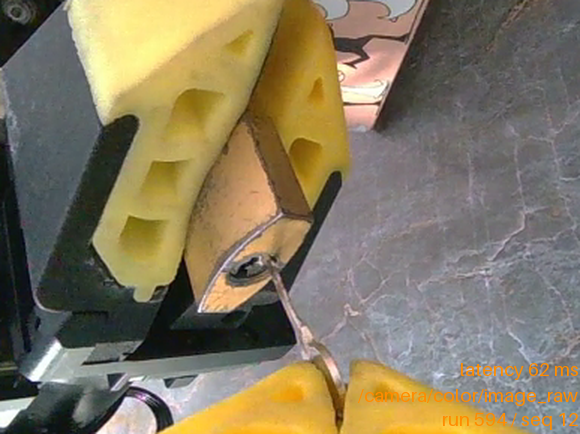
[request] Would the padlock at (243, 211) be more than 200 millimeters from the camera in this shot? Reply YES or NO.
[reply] NO
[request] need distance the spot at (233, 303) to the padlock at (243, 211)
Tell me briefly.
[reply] approx 21 millimeters
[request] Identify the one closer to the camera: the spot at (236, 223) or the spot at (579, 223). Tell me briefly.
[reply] It looks like the spot at (236, 223) is nearer.
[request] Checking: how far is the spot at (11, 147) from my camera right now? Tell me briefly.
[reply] It's about 123 millimeters away.
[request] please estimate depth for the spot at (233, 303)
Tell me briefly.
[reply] About 114 millimeters.
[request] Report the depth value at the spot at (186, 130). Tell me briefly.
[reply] Around 104 millimeters.
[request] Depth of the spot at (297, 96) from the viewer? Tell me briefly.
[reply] About 112 millimeters from the camera.
